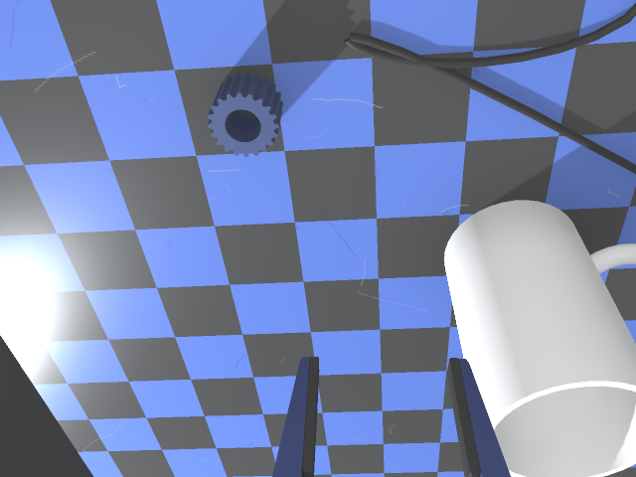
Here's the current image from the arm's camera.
**Question:** farther from camera: the gear at pixel 240,126 than the mug at pixel 564,340?
**Answer:** Yes

**Question:** Which is closer to where the photo was taken from, the surface at 557,238 or the surface at 254,398?
**Answer:** The surface at 557,238

**Question:** In this picture, how far from the camera is the surface at 253,297?
**Answer:** About 33.1 cm

**Question:** I want to know how far the surface at 560,116 is from the camera.
**Answer:** About 25.1 cm

**Question:** how far is the gear at pixel 240,126 from the mug at pixel 564,340 in real life
**Answer:** About 16.0 cm

